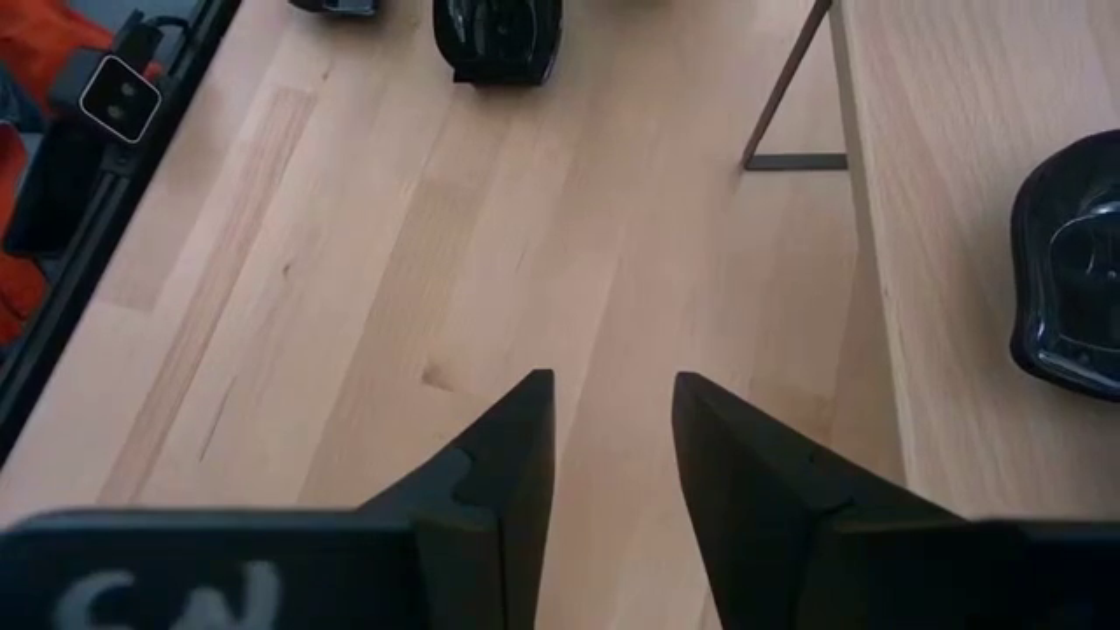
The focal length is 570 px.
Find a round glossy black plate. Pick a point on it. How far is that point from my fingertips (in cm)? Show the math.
Where the fingertips would meet: at (615, 410), depth ≈ 10.9 cm
Round glossy black plate: at (1070, 272), depth ≈ 16.0 cm
Forward = object depth − fingertip depth = 16.0 − 10.9 = 5.1 cm
Right of the fingertips ≈ 13.4 cm
Down from the fingertips ≈ -3.0 cm
Straight-line distance = √(forward² + right² + down²) = √(5.1² + 13.4² + (-3.0)²) = 14.6 cm
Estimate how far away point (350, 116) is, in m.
0.397
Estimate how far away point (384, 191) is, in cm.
38.0
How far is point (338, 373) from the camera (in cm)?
34.9
